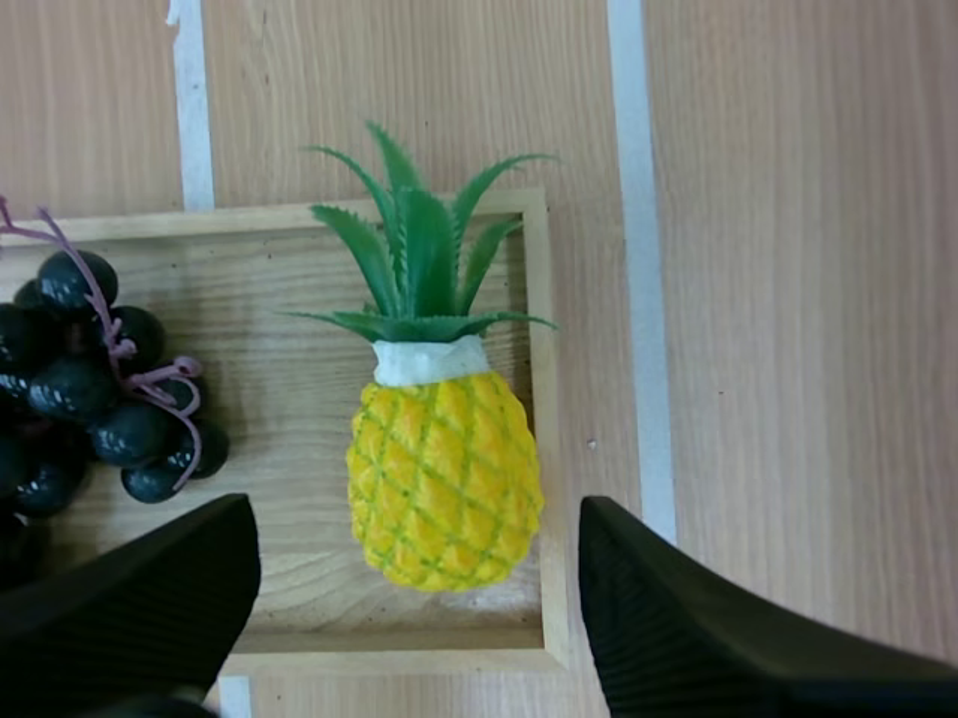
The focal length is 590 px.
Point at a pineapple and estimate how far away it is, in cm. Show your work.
Position in the image: (440, 456)
Opposite edges: (414, 586), (424, 186)
Span in pixels = √((424 - 414)² + (586 - 186)²) = 400 px
True span ≈ 10.4 cm
Depth = focal length × true span / span in pixels = 590 × 10.4 / 400 = 15.3 cm
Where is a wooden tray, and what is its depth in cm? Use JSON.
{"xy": [217, 272], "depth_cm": 20.9}
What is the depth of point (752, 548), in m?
0.21
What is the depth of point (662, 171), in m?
0.20
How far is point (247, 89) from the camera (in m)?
0.21
